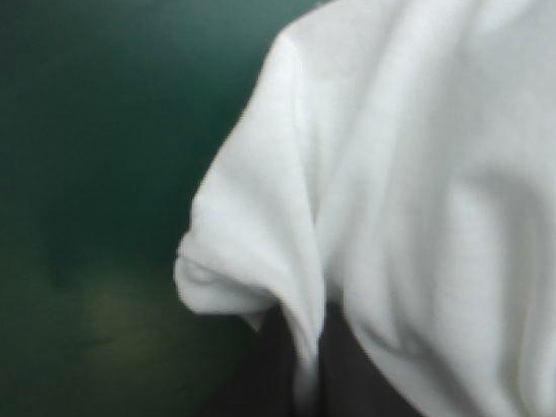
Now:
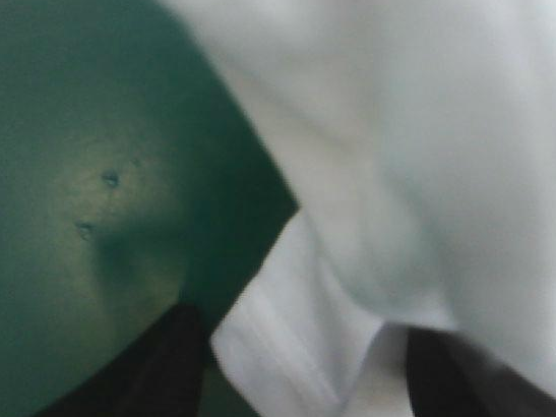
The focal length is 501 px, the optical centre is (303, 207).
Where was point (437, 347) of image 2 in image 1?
on the gripper
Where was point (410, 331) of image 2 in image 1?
on the gripper
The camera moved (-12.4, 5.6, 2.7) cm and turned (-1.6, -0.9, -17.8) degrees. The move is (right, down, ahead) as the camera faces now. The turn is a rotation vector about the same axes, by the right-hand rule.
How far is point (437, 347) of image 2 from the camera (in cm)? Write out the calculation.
Match in image 1: it moves with the camera, so can't triangulate
Estimated depth: about 9.7 cm
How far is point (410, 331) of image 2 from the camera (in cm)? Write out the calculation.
Match in image 1: it moves with the camera, so can't triangulate
Estimated depth: about 11.4 cm
